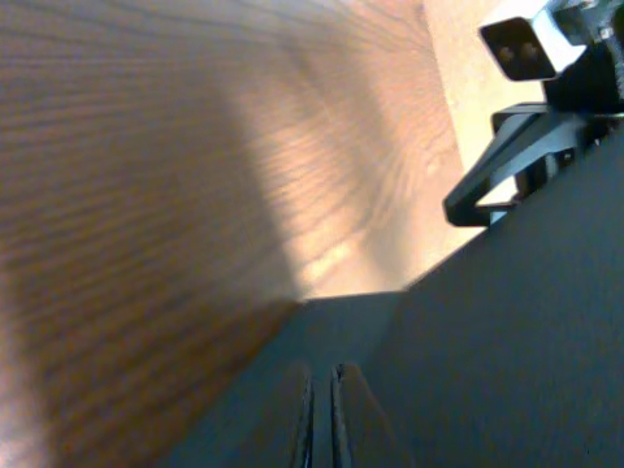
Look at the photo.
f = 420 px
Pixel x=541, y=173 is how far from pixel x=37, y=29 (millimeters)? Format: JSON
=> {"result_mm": 262}
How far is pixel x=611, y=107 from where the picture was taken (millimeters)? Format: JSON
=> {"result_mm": 210}
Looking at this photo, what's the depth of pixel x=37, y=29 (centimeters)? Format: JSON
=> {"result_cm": 19.5}
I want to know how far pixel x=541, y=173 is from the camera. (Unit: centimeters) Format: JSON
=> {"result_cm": 23.0}
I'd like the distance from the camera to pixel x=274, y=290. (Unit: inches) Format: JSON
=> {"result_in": 12.2}
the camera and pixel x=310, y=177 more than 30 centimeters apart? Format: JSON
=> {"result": true}
